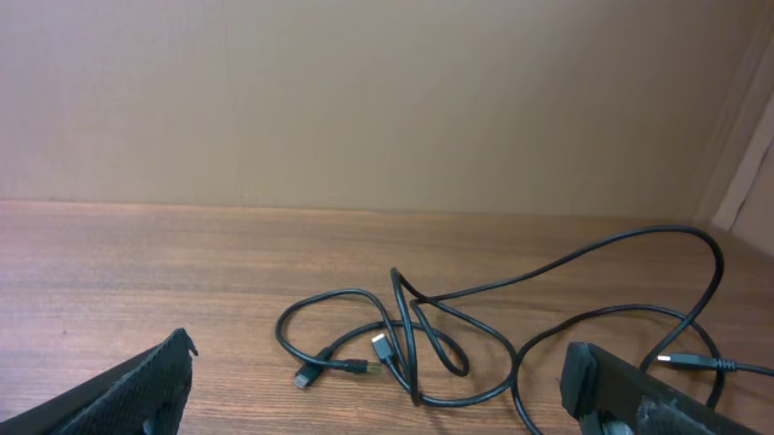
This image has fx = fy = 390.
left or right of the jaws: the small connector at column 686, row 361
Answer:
Right
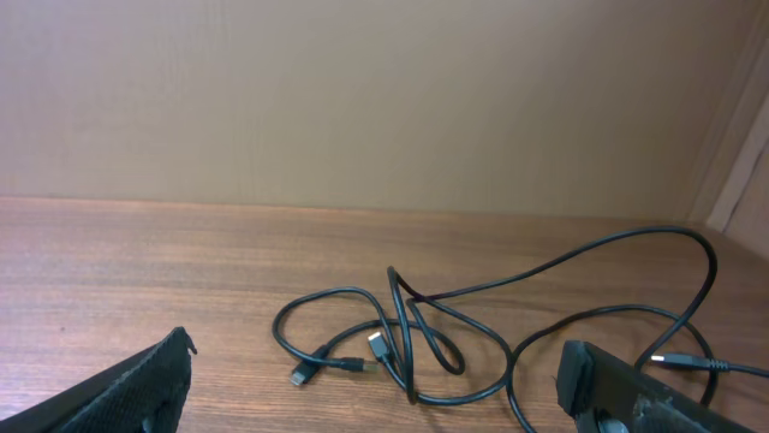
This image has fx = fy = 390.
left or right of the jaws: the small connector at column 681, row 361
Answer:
Right
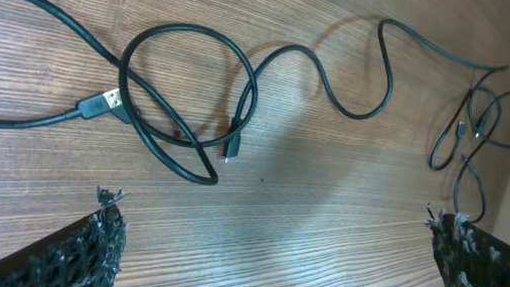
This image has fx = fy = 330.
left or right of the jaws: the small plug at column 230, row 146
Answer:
Left
